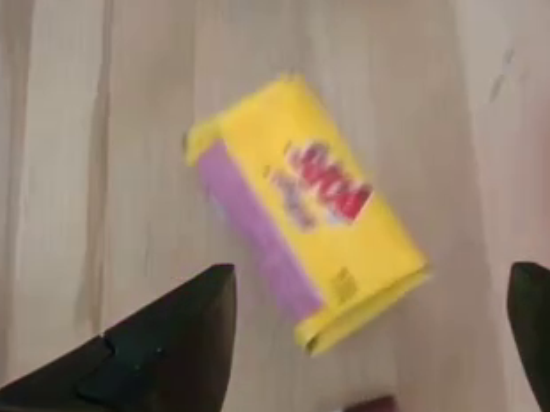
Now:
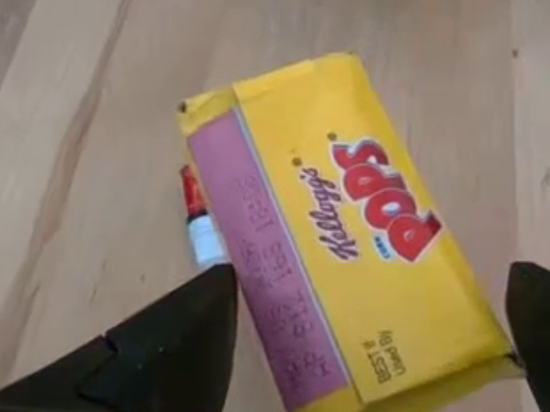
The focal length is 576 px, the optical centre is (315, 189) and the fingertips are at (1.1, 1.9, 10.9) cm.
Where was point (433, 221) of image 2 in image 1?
[365, 189]
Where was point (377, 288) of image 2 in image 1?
[332, 244]
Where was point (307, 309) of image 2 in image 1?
[291, 267]
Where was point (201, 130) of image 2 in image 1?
[200, 158]
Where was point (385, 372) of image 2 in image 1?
[346, 293]
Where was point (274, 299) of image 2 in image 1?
[271, 263]
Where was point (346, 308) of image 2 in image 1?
[315, 261]
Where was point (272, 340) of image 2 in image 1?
[274, 288]
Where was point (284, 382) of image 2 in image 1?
[286, 311]
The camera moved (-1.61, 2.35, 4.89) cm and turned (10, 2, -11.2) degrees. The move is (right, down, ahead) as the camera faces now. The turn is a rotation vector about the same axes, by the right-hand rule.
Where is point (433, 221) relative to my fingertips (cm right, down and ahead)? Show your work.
Same point in image 1: (365, 189)
Lens distortion: small
Without the rotation = (365, 189) rotated by (-10, -2, 11.2) degrees = (335, 298)
Disparity in x = 335 - 433 = -98 px
Pixels from centre = 335 - 315 = 20 px
Depth = (focal length × move right - pixels from centre × move ahead) / disparity = (576 × (-1.61) - 20 × 4.89) / (-98) = (-927.36 - 97.8) / (-98) = -1025.16 / (-98) = 10.5 cm
Right of the camera = (x - centre x) × depth / focal length = (433 - 315) × 10.5 / 576 = 2.2 cm
Down from the camera = (y - centre y) × depth / focal length = (221 - 189) × 10.5 / 576 = 0.6 cm
Offset = (right, down, depth) - fingertips = (2.2, 0.6, 10.5) - (1.1, 1.9, 10.9) = (1.1, -1.3, -0.4) cm
Would closing now pinch that exact spot? maybe
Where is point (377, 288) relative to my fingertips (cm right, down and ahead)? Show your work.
Same point in image 1: (332, 244)
Lens distortion: small
Without the rotation = (332, 244) rotated by (-10, -2, 11.2) degrees = (291, 348)
Disparity in x = 291 - 377 = -86 px
Pixels from centre = 291 - 315 = -24 px
Depth = (focal length × move right - pixels from centre × move ahead) / disparity = (576 × (-1.61) - (-24) × 4.89) / (-86) = (-927.36 - (-117.36)) / (-86) = -810 / (-86) = 9.4 cm
Right of the camera = (x - centre x) × depth / focal length = (377 - 315) × 9.4 / 576 = 1.0 cm
Down from the camera = (y - centre y) × depth / focal length = (288 - 189) × 9.4 / 576 = 1.6 cm
Offset = (right, down, depth) - fingertips = (1.0, 1.6, 9.4) - (1.1, 1.9, 10.9) = (-0.1, -0.3, -1.5) cm
Would closing now pinch that exact spot? yes
